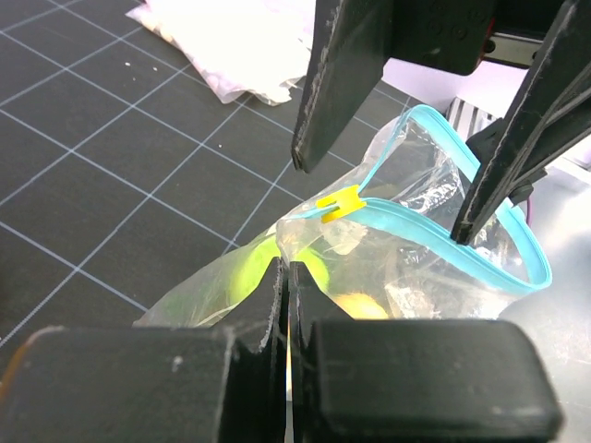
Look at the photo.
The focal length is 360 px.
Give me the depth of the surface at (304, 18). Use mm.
695 millimetres
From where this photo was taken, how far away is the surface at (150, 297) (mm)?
349 millimetres
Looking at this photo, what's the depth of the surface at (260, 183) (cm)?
46.2 centimetres
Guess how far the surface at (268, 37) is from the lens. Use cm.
62.9 centimetres
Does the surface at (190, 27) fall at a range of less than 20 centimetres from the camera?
nope
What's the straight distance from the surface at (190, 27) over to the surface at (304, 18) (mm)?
239 millimetres
